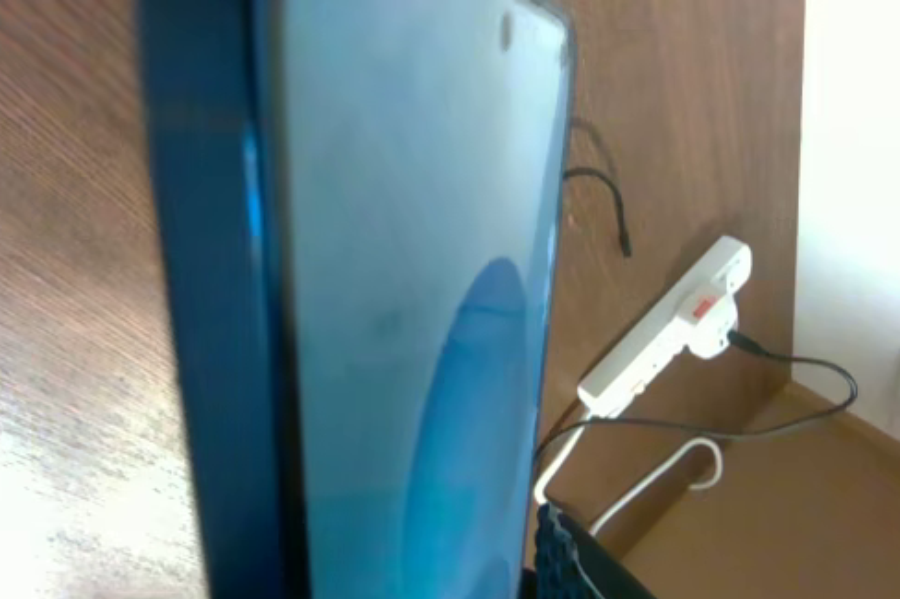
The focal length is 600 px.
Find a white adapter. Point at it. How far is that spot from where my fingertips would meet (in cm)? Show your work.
Where the fingertips would meet: at (439, 544), depth ≈ 9.5 cm
White adapter: at (688, 321), depth ≈ 51.7 cm
Ahead = object depth - fingertip depth = 51.7 - 9.5 = 42.2 cm
Right of the fingertips ≈ 21.1 cm
Down from the fingertips ≈ -4.4 cm
Total distance = √(ahead² + right² + down²) = √(42.2² + 21.1² + (-4.4)²) = 47.4 cm
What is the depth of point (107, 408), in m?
0.29
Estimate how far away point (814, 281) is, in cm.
69.1
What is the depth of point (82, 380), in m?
0.28
